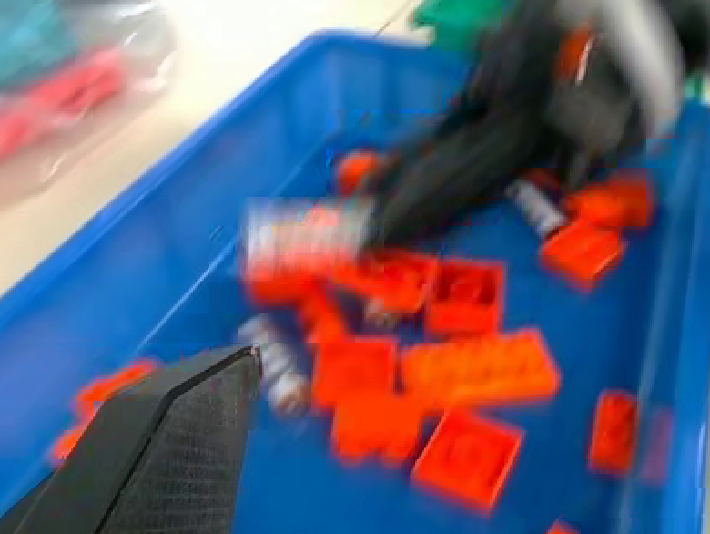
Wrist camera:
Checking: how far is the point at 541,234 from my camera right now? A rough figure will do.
about 13 in
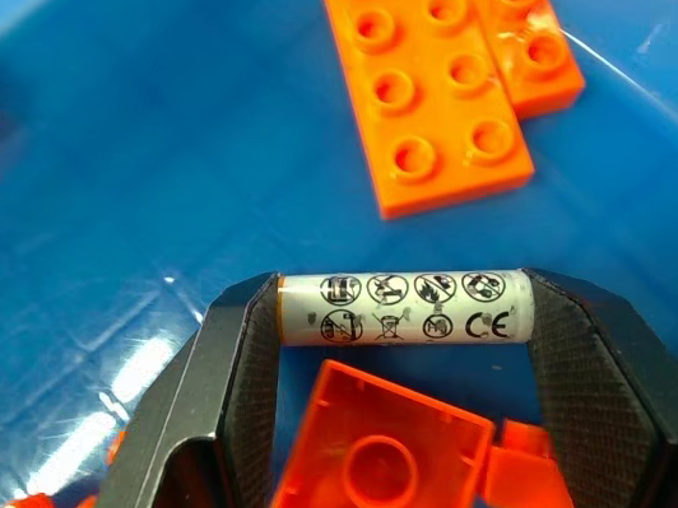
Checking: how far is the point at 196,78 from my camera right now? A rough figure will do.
about 5 in
